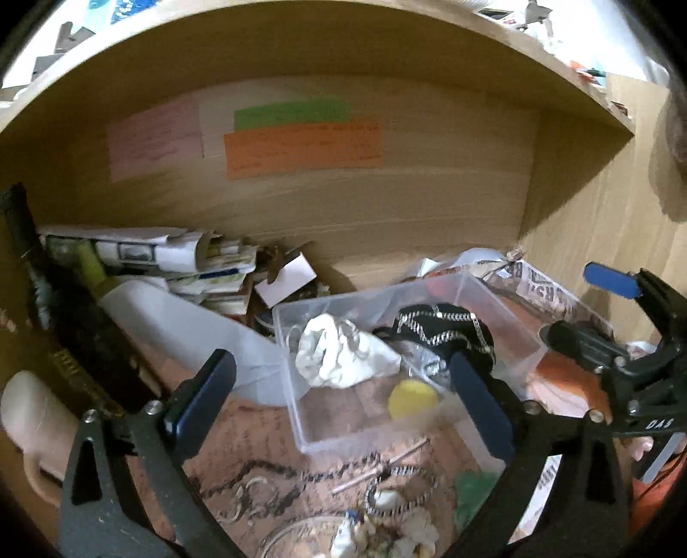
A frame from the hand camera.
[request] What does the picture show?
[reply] A cluttered wooden shelf holds a clear plastic bin with a white cloth item, a black item with chains and a yellow object, surrounded by jewelry, papers, a dark bottle and a mug, with black gripper parts in the foreground.
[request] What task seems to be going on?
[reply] Sorting items into a bin
[request] Please tell me whether pixel (281, 126) or the white cloth pouch @ (344, 356) is farther from the camera.
[reply] pixel (281, 126)
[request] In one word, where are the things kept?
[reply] Shelf
[request] Next: depth of pixel (479, 208) minus depth of the point @ (286, 281). In metres, please. Number only.
[reply] 0.096
